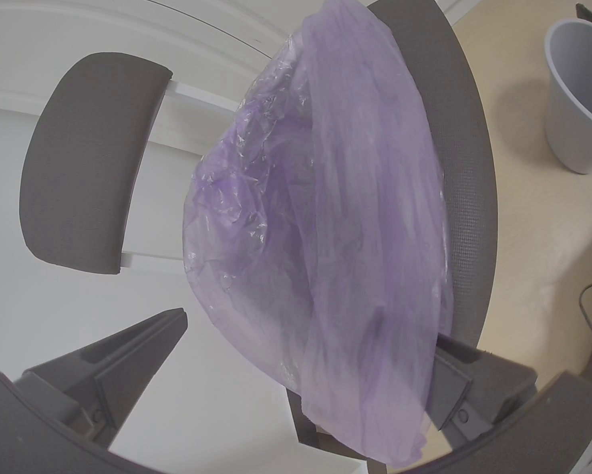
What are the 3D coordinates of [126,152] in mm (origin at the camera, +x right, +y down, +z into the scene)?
(-267, -128, 246)

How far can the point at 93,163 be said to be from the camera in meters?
0.214

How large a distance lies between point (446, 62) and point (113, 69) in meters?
0.465

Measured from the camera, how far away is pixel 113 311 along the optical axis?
0.466 meters

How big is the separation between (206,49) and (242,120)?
0.324 m

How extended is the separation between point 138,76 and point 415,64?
41.3 cm

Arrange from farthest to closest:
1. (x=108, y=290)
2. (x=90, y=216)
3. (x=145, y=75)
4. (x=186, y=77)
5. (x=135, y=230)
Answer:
(x=135, y=230) → (x=108, y=290) → (x=186, y=77) → (x=145, y=75) → (x=90, y=216)

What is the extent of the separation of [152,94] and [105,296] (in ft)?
1.897

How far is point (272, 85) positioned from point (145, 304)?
0.676m

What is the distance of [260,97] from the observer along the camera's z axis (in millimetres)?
233

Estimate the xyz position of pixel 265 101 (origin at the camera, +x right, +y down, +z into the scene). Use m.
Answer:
(-0.037, -0.173, 0.231)

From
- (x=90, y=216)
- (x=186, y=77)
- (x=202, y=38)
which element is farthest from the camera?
(x=186, y=77)

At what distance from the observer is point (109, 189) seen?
0.235m

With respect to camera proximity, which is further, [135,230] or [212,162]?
[135,230]

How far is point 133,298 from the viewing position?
52.0 cm

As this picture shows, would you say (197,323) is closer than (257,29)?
No

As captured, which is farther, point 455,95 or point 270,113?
point 270,113

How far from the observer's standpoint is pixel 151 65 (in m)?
0.243

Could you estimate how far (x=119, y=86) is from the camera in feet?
0.714

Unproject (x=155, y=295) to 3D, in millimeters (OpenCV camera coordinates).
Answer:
(-440, 198, 566)

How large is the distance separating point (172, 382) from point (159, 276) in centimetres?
32.9

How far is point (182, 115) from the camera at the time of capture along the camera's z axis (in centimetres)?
48.5

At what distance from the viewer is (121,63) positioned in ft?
0.684
